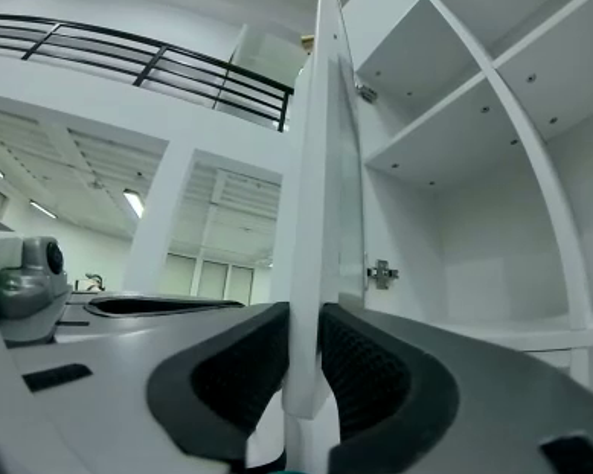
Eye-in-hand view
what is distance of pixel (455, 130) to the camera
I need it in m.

About 0.303 m.

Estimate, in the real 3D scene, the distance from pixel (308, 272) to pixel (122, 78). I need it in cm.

Somewhere around 284.6 cm.

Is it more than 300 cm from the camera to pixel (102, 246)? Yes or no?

yes

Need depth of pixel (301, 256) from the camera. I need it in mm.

Maybe 118 mm.

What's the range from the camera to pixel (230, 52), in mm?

Depth: 2417 mm.

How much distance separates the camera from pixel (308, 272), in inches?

About 4.6 in from the camera.

